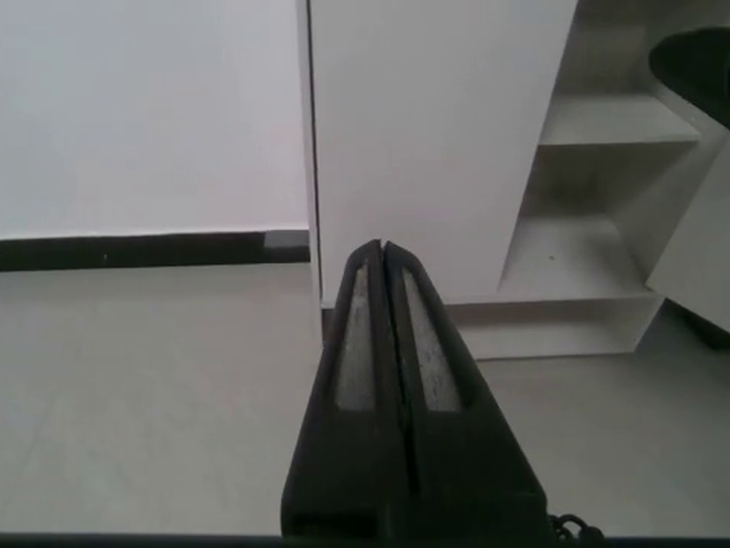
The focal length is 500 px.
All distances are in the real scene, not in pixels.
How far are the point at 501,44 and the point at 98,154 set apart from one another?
57.5cm

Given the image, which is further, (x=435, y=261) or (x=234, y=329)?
(x=234, y=329)

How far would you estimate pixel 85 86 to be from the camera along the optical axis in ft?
2.13

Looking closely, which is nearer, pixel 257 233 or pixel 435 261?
pixel 435 261

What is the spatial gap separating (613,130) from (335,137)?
1.092 ft

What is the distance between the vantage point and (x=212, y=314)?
765mm

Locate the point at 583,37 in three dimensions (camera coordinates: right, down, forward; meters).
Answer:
(0.288, -0.314, 0.672)

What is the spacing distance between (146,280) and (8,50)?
1.204 feet

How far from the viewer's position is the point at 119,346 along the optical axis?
0.71 meters

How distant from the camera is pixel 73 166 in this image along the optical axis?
2.336 ft

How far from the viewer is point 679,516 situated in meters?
0.59

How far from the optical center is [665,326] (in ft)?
2.65

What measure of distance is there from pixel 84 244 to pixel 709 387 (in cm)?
97.8

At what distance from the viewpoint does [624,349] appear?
76.6 cm

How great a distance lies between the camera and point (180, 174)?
2.427 feet

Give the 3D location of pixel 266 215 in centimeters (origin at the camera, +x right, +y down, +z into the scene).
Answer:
(-16.1, -9.4, 79.9)

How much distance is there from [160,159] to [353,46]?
0.42 m

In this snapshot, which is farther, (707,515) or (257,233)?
(257,233)

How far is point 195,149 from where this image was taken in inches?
28.30

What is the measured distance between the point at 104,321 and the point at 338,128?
0.51 meters

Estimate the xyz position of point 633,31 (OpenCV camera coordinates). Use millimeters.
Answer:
(349, -317, 665)
